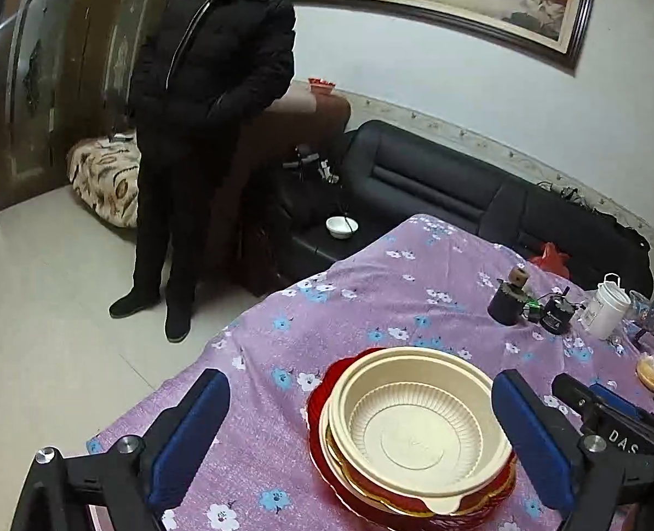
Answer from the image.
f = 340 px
Next, the distance between the surface at (488,349) and the surface at (379,495). Measure in inches. -> 13 in
Next, the distance between the surface at (161,181) and the surface at (322,358). Measure in inches. -> 39 in
Next, the distance between the surface at (453,197) and the surface at (271,440). Measure in inches. -> 60 in
Which has the lower depth value, the surface at (322,358) or the surface at (271,440)? -> the surface at (271,440)
Can you tell if the surface at (488,349) is closer to the camera than the surface at (379,495)? -> no
Which sits in front relative to the camera, the surface at (161,181) or the surface at (453,197)? -> the surface at (161,181)
Please report the distance between the lens and the surface at (485,139). Measure in inches. -> 63 in
